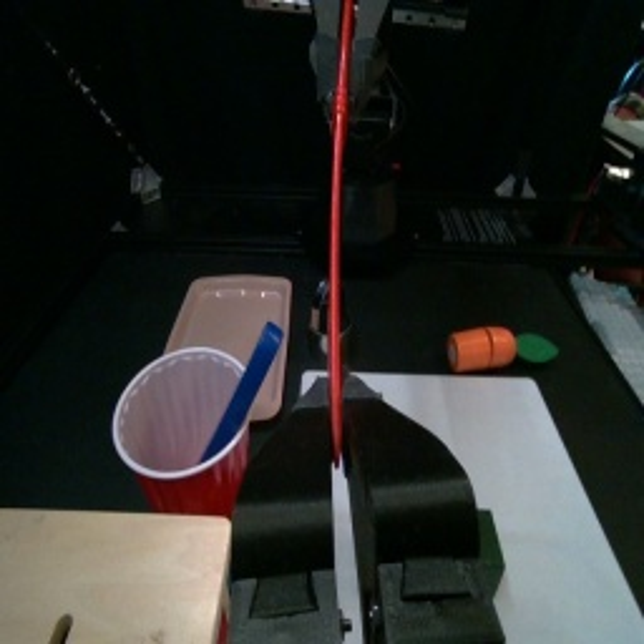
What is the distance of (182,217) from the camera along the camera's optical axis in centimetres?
75.6

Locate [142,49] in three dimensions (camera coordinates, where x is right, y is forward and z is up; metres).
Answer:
(-0.348, 0.734, 0.393)

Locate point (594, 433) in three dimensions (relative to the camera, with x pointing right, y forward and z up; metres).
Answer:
(0.278, 0.394, -0.085)

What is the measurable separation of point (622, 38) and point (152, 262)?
0.899m

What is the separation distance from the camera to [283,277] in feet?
1.888

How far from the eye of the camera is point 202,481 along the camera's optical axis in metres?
0.235

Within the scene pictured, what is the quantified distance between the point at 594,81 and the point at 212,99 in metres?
0.754

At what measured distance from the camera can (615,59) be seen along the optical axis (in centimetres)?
72.7

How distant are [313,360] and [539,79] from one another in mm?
660

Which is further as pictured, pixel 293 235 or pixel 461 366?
pixel 293 235

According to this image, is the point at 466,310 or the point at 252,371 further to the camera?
the point at 466,310

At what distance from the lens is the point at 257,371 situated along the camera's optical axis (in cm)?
23.8

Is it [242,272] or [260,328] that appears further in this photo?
[242,272]

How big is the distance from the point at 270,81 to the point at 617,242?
27.07 inches

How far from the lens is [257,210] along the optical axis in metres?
0.773

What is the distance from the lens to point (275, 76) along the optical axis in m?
0.767

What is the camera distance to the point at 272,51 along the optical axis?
75.0 cm
